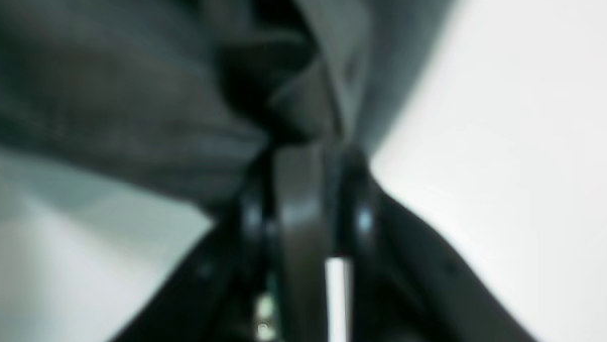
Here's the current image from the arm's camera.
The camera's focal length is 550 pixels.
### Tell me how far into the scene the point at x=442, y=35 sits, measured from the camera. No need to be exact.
5 in.

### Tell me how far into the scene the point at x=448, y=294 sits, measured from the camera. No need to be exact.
3 in.

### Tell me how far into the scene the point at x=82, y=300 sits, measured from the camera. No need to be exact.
5 in.

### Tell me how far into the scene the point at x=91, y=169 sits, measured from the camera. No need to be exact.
5 in.

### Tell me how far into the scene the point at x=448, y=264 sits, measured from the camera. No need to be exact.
3 in.

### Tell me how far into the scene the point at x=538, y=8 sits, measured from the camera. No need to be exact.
5 in.

